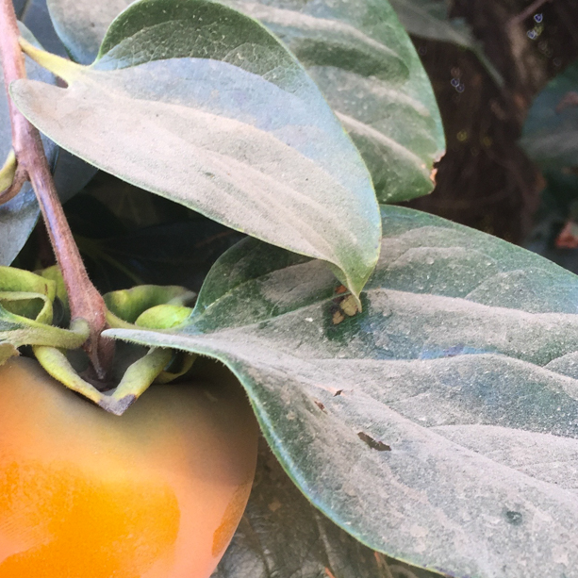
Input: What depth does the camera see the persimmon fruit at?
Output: It's 0.262m away.
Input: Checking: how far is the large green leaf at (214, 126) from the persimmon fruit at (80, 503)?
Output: They're about 0.088m apart.
